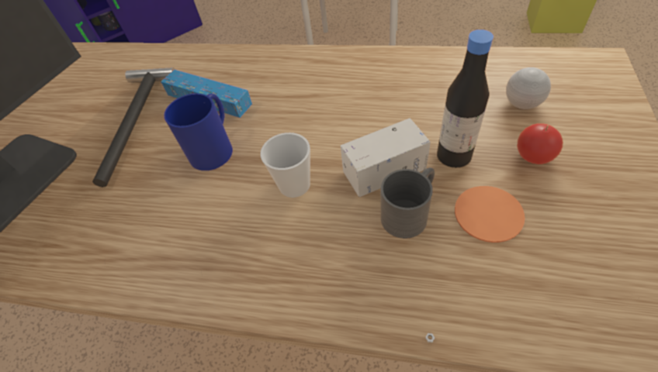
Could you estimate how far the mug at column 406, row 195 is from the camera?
Looks like 63.7 cm.
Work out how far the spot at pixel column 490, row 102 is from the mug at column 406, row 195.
It's about 28.8 cm.
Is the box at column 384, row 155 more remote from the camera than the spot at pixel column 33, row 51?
No
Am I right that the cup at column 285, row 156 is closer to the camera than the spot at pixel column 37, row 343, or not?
Yes
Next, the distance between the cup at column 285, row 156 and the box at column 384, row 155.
It's about 16.9 cm.
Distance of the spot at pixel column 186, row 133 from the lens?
Approximately 65.6 cm.
